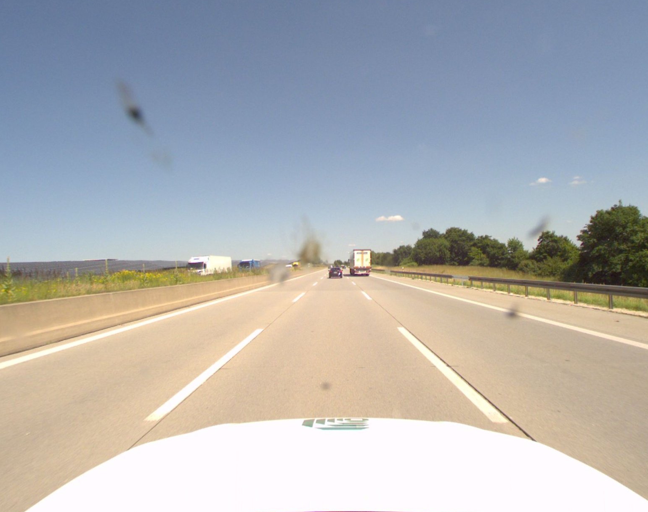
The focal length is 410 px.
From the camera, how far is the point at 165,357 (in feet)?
23.2

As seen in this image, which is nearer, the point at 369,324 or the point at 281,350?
the point at 281,350

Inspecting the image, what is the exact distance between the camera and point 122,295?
12.0m

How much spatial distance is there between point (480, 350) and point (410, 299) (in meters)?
11.3

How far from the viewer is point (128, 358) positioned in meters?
7.30

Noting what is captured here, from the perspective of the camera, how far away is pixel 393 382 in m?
5.33

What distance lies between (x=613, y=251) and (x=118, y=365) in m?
60.6

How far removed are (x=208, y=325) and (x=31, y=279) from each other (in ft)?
13.7

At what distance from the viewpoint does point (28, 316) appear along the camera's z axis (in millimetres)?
8321

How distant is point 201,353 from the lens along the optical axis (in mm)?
7414

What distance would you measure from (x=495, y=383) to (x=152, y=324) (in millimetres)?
9496

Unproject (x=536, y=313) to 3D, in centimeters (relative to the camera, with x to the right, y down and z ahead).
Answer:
(645, 174, 1230)

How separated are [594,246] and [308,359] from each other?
63063 millimetres

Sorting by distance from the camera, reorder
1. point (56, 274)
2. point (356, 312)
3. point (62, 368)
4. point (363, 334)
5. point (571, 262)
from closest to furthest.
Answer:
point (62, 368)
point (363, 334)
point (56, 274)
point (356, 312)
point (571, 262)

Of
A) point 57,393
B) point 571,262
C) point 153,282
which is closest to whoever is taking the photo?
point 57,393

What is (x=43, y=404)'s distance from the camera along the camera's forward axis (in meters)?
4.77

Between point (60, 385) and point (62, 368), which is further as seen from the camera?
point (62, 368)

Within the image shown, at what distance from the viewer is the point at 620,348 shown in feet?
23.3

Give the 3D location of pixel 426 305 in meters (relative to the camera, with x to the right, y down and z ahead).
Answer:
(3.91, 1.88, 15.56)

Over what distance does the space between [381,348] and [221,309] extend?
9358mm

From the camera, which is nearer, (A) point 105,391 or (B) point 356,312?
(A) point 105,391

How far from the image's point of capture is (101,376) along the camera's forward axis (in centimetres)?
603

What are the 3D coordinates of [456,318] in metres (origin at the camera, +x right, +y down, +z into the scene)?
(3.75, 1.75, 11.45)
